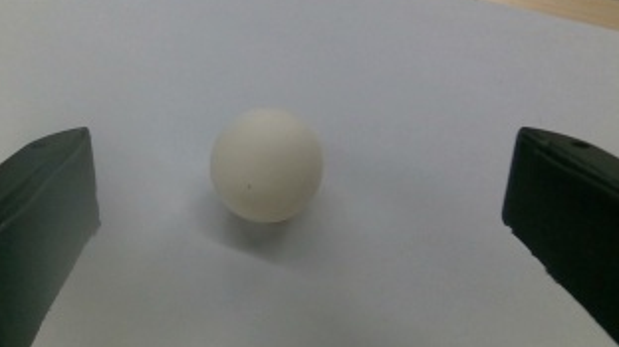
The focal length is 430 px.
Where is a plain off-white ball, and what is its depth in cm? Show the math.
Pixel: (266, 161)
Edges: (211, 165), (322, 165)
Size in the image = 322 - 211 = 111 px
Real size: about 3.8 cm
Distance from the camera = focal length * real size / size in the image = 430 * 3.8 / 111 = 14.7 cm
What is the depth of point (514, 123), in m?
0.206
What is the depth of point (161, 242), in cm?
15.4
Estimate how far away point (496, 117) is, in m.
0.208
